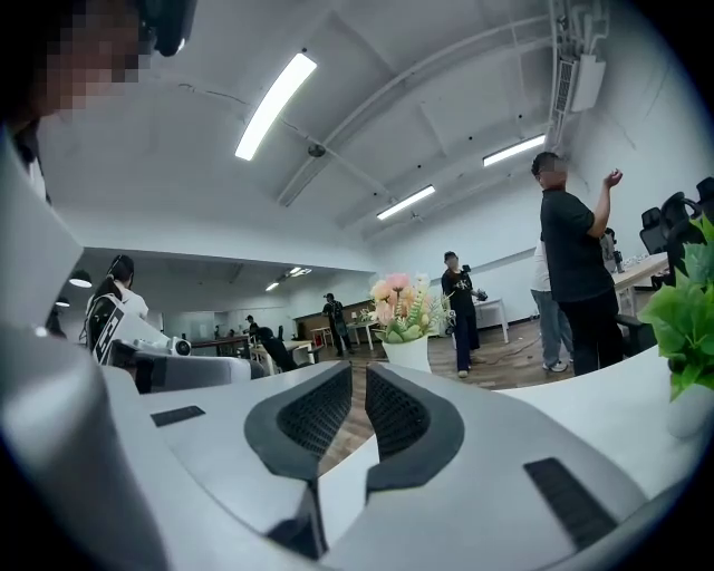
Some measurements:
larger camera distance the flowers or the point at [356, 183]: The point at [356, 183].
the point at [285, 182] range from camera: 2.82m.
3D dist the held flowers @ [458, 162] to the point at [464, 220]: Held flowers not visible.
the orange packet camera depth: Not in view.
